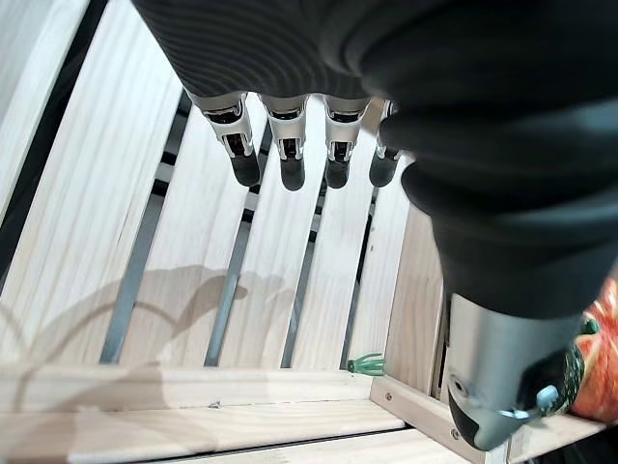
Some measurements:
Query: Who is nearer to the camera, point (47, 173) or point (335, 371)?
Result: Point (47, 173) sits closer.
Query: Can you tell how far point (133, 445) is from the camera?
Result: About 17.0 cm from the camera.
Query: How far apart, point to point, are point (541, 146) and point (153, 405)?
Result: Around 25.4 cm, point to point.
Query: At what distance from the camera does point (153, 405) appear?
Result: Close to 21.2 cm.
